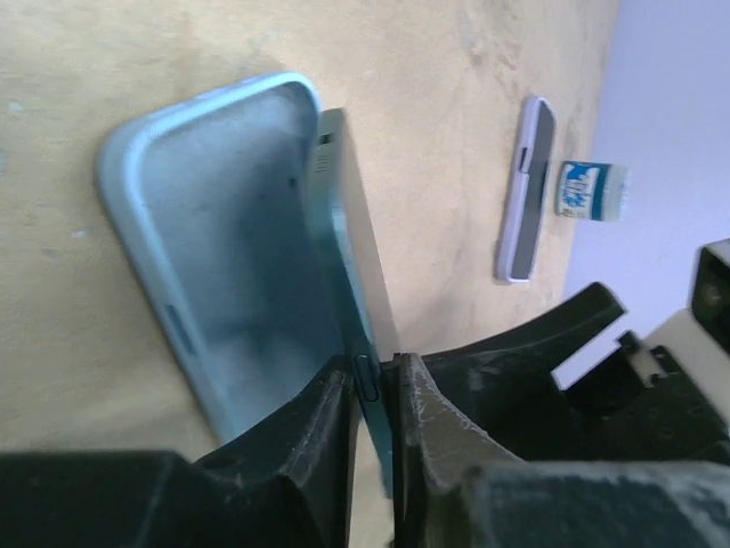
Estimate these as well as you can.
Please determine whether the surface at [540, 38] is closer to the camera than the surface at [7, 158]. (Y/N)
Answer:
N
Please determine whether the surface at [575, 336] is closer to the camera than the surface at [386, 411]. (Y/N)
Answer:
N
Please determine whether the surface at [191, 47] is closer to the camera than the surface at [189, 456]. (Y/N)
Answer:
Y
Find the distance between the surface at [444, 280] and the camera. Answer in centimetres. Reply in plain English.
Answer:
Estimated at 30.7 centimetres.
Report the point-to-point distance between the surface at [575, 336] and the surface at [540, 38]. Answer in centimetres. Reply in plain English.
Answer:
Just about 27.6 centimetres.
